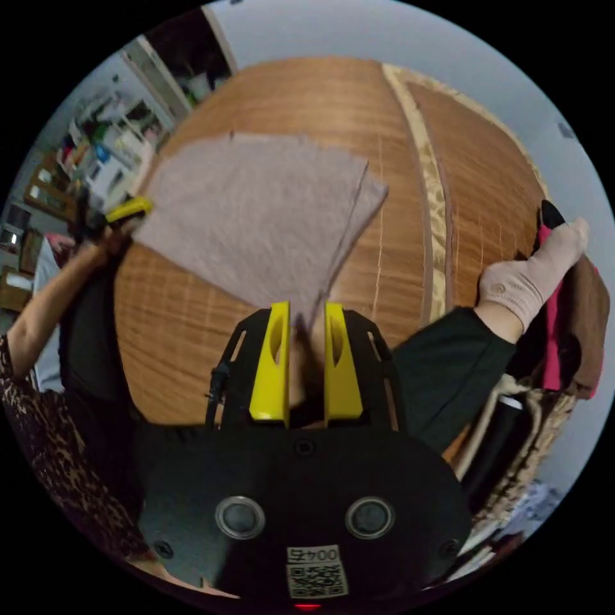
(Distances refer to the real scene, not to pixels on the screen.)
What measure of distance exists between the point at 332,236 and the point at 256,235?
0.153 meters

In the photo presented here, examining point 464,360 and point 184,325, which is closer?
point 464,360

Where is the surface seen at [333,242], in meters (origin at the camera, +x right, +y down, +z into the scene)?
(0.046, -0.131, 0.319)

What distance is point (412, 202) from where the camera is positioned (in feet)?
1.048

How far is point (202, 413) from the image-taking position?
0.352 metres

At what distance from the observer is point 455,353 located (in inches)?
8.60

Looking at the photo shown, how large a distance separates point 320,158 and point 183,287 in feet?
1.474

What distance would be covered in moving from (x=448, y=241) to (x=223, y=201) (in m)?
0.528

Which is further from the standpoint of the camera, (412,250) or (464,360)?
(412,250)

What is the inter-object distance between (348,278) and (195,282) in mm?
343

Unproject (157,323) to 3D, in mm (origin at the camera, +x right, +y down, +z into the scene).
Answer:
(-404, 29, 375)

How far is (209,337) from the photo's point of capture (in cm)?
35.5

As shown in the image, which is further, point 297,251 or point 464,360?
point 297,251

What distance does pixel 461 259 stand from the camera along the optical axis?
30.8 centimetres

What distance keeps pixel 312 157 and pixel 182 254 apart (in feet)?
1.281

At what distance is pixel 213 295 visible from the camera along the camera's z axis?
0.358m

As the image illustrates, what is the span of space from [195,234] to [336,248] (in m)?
0.332

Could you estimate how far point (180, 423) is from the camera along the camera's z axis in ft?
1.174

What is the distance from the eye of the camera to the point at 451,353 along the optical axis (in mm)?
221

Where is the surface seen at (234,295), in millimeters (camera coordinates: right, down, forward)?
(-151, -35, 345)

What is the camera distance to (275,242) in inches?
13.05
